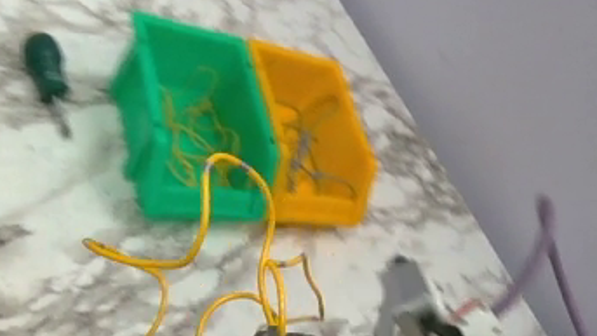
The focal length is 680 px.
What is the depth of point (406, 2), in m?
0.918
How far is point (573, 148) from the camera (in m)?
0.811
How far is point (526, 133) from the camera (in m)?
0.848
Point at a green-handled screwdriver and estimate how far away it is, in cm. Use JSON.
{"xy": [42, 54], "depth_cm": 58.8}
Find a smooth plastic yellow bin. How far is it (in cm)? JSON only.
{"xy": [329, 164], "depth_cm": 73.6}
